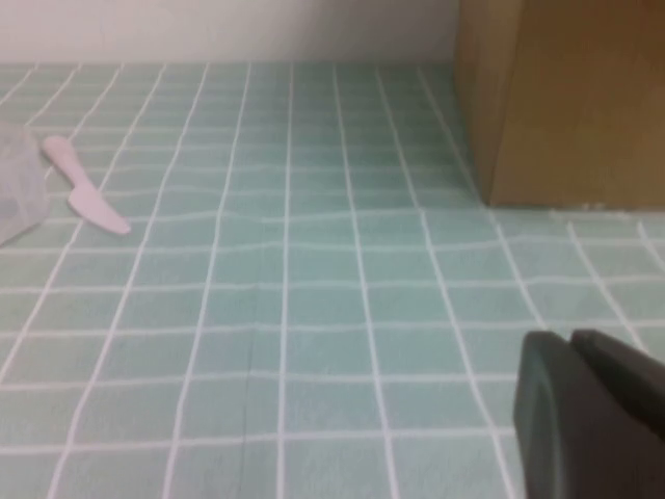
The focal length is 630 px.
Q: how far away is the brown box located at (561,93) from the camera in this shot
(in metres)
A: 0.398 m
Q: What distance is the surface at (270,234) from the camera at in metres?
A: 0.426 m
Q: Has the surface at (70,130) got more than 1.1 m of space between it and the camera?
A: no
Q: Looking at this photo, what's the depth of the pink knife located at (82,198) in metres?
A: 0.466 m
Q: For this photo, is the surface at (57,141) or the surface at (464,429) closer to the camera?
A: the surface at (464,429)
Q: Give me the direct distance from the pink knife located at (82,198) to the brown box located at (561,93). (in metres)
A: 0.339 m
Q: Work out which of the surface at (452,401) and the surface at (314,105) is closer to the camera.
A: the surface at (452,401)
Q: Find the distance between the surface at (205,400) and the camera. (in metres)
A: 0.304 m
